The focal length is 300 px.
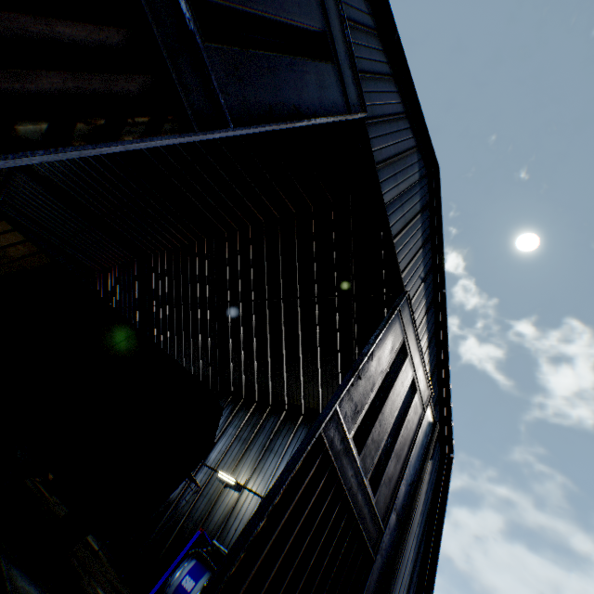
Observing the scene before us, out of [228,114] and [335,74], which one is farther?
[335,74]

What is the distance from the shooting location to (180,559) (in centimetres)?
1159

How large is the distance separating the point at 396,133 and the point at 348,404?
950 cm

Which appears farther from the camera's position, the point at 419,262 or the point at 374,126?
the point at 419,262

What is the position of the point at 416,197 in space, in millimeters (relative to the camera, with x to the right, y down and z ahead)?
(4841, -4050, 12055)

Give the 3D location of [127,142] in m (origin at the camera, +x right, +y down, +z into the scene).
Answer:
(-1.97, -1.80, 3.45)

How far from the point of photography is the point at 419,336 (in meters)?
10.9

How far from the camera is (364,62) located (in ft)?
29.2

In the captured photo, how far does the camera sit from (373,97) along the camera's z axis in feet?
30.5

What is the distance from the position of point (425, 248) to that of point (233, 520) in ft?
54.8

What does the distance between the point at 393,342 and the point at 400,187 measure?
5599 mm

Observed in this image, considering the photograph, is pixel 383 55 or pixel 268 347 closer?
pixel 383 55

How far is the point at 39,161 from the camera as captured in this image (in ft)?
9.77

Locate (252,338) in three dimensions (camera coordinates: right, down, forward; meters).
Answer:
(-3.25, 3.05, 21.91)

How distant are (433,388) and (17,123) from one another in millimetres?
14233

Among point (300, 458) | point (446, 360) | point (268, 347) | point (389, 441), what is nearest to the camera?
point (300, 458)

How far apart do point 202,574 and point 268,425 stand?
8.94 meters

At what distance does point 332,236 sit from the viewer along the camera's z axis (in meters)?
17.2

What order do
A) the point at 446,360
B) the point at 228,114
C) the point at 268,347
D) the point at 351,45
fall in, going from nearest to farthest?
the point at 228,114 → the point at 351,45 → the point at 446,360 → the point at 268,347

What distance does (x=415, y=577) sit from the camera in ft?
33.6

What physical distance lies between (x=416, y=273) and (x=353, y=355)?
20.9 feet

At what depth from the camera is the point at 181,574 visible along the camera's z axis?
1108cm

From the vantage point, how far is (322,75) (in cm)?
683
